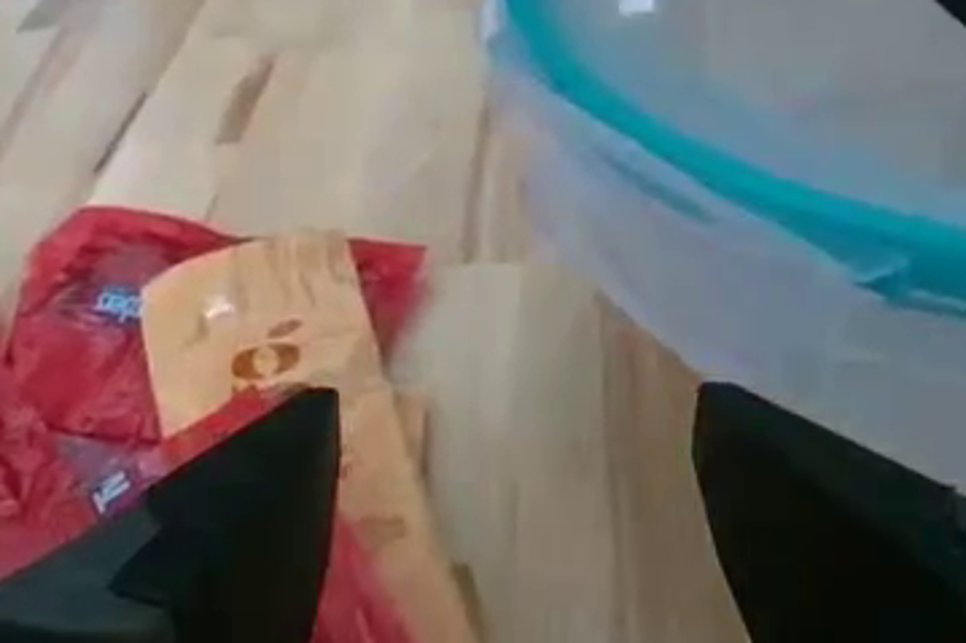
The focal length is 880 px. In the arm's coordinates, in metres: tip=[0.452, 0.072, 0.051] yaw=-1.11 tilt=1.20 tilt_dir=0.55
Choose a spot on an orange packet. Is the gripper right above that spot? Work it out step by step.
Orange packet: at (281, 367)
Where the gripper would land: (571, 625)
Offset right in the picture ~ -0.051 m
Offset up in the picture ~ 0.050 m
Picture right, in the arm's axes = (cos(yaw), sin(yaw)) = (cos(-1.11), sin(-1.11)) = (0.445, -0.896)
Picture up, in the arm's axes = (-sin(yaw), cos(yaw)) = (0.896, 0.445)
Move = offset right * picture right + offset up * picture up = -0.051 * (0.445, -0.896) + 0.050 * (0.896, 0.445) = (0.022, 0.068) m
New position = tip + move = (0.452, 0.072) + (0.022, 0.068) = (0.474, 0.140) m
Distance to move = sqrt(0.022**2 + 0.068**2) = 0.071 m
Lined up (within 0.02 m)? 0.071 >= 0.02, so no
